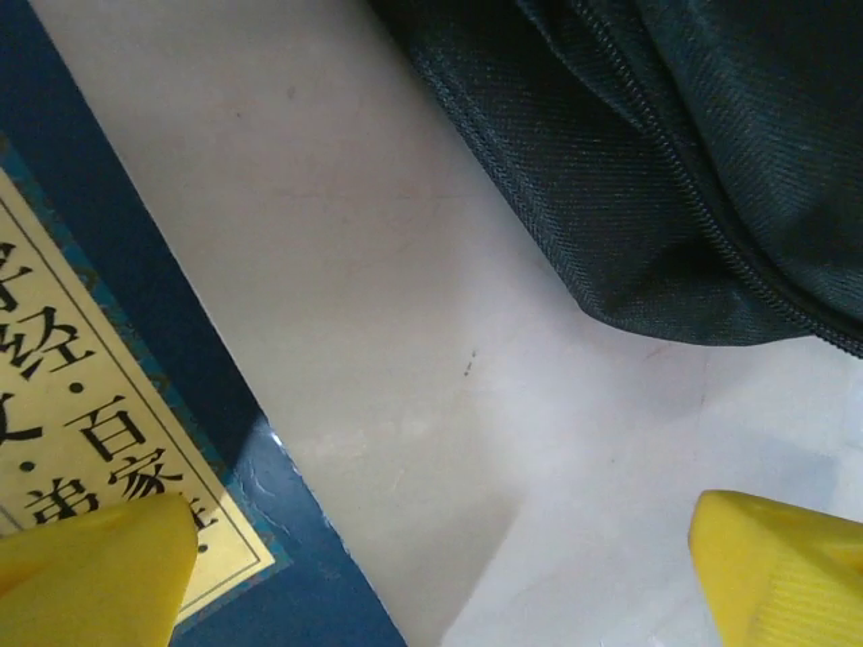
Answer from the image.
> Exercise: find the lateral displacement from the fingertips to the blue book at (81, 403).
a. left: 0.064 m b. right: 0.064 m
a.
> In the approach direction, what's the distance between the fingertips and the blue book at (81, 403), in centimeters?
0.8 cm.
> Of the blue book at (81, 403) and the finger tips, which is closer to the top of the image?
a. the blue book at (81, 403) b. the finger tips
a.
